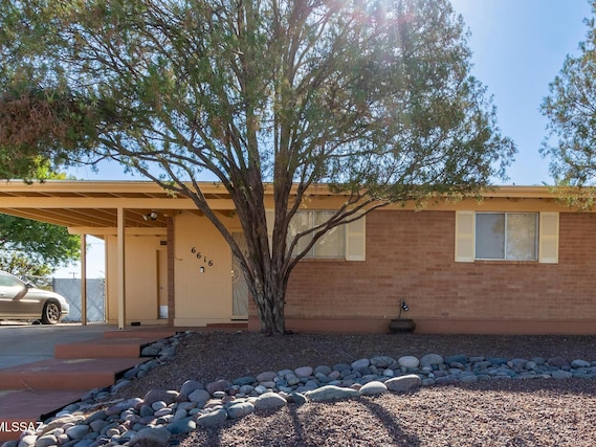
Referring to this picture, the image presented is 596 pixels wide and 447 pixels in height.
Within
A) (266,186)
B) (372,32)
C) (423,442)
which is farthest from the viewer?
(266,186)

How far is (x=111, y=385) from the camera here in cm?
699

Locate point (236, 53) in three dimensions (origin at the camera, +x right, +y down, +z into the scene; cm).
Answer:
(-80, -220, 670)

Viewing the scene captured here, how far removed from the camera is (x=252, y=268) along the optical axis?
845cm

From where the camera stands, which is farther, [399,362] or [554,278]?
[554,278]

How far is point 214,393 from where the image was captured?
231 inches

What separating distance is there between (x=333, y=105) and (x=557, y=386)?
14.8 feet

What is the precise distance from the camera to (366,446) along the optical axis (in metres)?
4.11

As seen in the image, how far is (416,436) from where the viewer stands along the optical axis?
4297mm

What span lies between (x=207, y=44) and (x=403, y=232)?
5.69 meters

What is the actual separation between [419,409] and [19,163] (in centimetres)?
604

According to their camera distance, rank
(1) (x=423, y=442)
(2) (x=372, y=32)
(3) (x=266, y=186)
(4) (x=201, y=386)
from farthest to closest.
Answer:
(3) (x=266, y=186), (2) (x=372, y=32), (4) (x=201, y=386), (1) (x=423, y=442)

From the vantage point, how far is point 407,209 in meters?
10.5

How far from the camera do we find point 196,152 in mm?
7344

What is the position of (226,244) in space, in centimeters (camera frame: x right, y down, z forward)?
(-170, 50, 1230)

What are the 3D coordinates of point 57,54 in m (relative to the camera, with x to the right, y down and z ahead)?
(-3.19, -2.23, 6.79)

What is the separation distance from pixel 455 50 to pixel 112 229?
11.1 meters

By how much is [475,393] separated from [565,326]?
20.4 ft

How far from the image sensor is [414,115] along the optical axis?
7083mm

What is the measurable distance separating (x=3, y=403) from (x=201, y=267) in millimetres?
6385

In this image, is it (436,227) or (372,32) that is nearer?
(372,32)

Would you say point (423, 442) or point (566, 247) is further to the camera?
point (566, 247)

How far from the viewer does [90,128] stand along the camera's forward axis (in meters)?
6.72
